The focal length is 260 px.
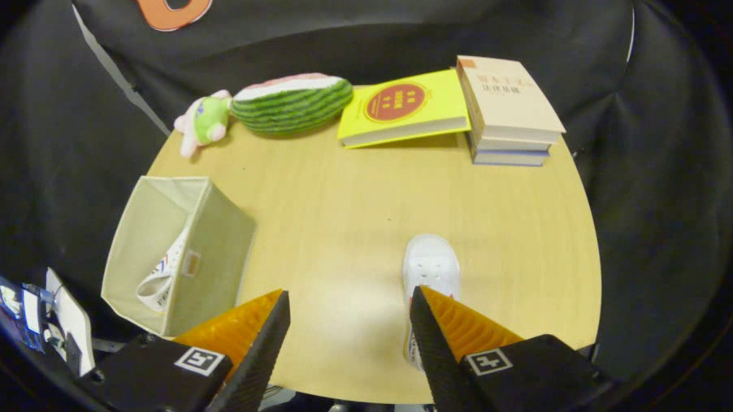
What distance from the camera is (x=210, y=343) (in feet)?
0.27

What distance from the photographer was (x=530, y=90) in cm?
41.5

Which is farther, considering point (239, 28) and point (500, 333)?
point (239, 28)

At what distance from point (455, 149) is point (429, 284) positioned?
1.078 feet

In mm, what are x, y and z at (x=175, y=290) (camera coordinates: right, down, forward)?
(-252, 137, 265)

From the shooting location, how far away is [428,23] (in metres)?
0.49

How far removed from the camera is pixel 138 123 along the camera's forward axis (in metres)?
0.71

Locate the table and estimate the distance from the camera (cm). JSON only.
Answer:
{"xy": [344, 219], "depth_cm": 46.7}

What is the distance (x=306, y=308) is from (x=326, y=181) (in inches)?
11.02

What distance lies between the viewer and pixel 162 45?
1.576 ft

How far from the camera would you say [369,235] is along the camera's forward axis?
447mm

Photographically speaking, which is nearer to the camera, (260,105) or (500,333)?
(500,333)

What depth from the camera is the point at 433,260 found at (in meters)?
0.36

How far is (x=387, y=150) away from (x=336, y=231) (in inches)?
8.83

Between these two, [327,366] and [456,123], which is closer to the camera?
[327,366]

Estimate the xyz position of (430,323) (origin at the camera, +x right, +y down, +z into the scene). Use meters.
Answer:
(0.033, 0.068, 0.118)

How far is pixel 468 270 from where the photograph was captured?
1.294 ft

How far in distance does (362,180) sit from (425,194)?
12.5cm
